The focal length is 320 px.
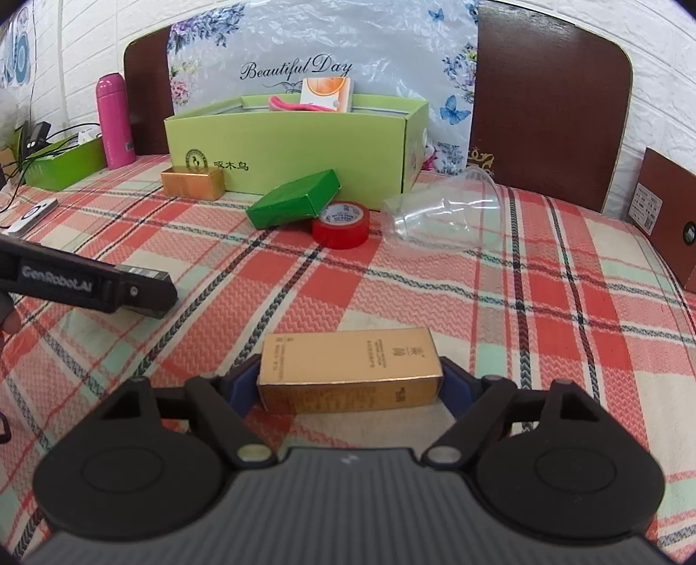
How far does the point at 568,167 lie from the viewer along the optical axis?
0.32m

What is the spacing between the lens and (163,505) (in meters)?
0.04

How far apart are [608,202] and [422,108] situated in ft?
0.94

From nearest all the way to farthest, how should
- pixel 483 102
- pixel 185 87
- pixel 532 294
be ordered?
pixel 532 294 < pixel 483 102 < pixel 185 87

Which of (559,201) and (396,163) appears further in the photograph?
(559,201)

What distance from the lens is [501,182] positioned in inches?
14.67

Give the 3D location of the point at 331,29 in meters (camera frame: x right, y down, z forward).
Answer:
(-0.022, -0.321, 0.320)

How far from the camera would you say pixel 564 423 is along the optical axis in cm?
5.8

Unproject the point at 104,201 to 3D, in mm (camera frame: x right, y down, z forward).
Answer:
(-331, -108, 337)

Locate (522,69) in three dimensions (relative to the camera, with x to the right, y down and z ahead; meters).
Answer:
(0.205, -0.250, 0.280)

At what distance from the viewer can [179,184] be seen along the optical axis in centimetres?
31.5

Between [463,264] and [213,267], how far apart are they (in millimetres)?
186

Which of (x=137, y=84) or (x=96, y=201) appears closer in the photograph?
(x=96, y=201)

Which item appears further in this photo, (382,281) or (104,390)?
(382,281)

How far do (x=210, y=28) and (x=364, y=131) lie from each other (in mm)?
365

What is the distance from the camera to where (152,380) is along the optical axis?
145 mm

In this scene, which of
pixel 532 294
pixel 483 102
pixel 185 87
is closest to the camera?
pixel 532 294

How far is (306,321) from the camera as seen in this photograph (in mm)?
186

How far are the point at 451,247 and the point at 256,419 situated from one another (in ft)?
0.63

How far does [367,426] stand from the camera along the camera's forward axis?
13.0 cm

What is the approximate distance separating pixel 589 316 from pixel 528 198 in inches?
7.20

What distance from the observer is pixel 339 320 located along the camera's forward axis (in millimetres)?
188

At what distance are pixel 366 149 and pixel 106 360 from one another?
24.7 cm
